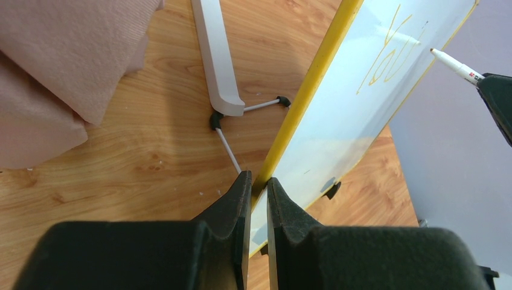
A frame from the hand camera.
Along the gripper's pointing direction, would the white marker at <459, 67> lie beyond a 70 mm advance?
Yes.
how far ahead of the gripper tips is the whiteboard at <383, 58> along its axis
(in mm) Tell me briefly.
The whiteboard: 64 mm.
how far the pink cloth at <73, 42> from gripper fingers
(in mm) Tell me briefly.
approx 116 mm
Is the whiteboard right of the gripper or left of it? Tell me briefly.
That's right.
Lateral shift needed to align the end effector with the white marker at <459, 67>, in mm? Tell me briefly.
About 181 mm right, I think.
